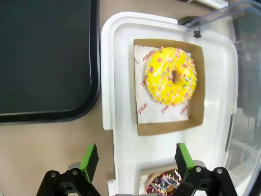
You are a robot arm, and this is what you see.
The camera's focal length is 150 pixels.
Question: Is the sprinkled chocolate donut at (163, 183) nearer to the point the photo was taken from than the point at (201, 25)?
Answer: No

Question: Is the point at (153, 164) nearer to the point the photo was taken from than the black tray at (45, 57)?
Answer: No

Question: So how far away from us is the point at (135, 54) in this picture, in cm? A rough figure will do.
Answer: About 21 centimeters from the camera.

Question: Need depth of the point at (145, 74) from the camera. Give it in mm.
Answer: It's 218 millimeters away.

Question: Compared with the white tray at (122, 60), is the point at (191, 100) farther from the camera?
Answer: Yes

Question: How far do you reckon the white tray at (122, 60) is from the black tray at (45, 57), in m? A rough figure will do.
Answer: Roughly 0.12 meters in a straight line.

